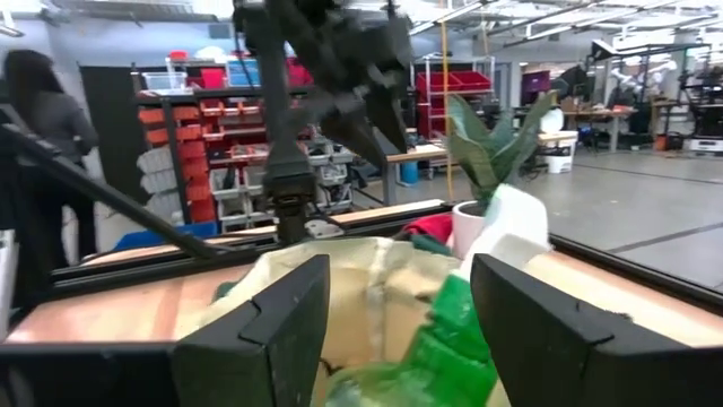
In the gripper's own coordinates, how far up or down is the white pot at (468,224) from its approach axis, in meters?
0.151 meters down

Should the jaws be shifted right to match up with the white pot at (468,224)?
yep

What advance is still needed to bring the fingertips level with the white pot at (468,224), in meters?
about 0.382 meters

